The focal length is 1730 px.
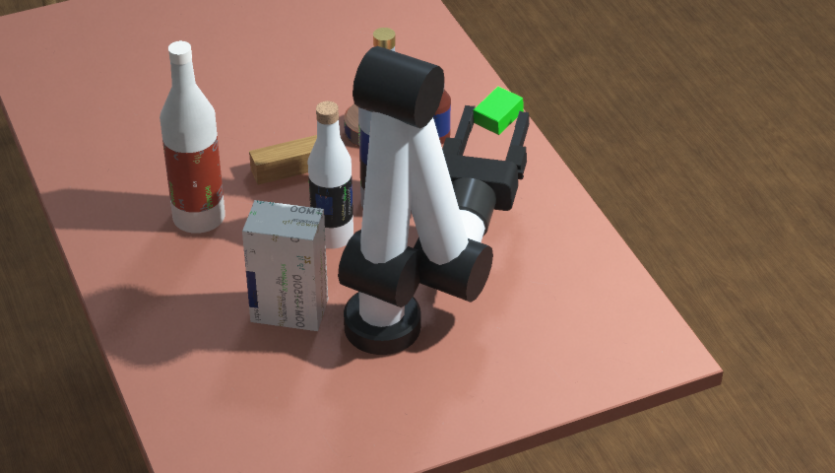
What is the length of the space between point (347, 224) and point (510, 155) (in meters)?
0.251

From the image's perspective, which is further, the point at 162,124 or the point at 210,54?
the point at 210,54

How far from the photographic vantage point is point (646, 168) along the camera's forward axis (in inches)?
145.41

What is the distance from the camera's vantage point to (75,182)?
8.411 feet

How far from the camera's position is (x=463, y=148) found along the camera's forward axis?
2.437m

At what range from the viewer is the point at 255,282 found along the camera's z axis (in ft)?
7.533

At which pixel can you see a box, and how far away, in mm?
(286,265), 2264 mm

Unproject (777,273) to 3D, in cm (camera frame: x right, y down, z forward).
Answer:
(72.0, 7.4, 345.7)

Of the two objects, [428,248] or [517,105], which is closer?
[428,248]

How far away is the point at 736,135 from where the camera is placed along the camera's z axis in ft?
12.390

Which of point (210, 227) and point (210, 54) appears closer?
point (210, 227)

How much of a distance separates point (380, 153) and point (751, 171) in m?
1.723

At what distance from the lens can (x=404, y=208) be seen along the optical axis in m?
2.189

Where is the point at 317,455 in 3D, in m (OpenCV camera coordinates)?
(-0.126, 0.276, 2.178)

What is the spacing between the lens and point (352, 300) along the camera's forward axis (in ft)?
7.655

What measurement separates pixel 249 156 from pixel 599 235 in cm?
53.0

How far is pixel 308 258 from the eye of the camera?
2.247m

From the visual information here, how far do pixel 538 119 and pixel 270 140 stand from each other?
4.209 ft
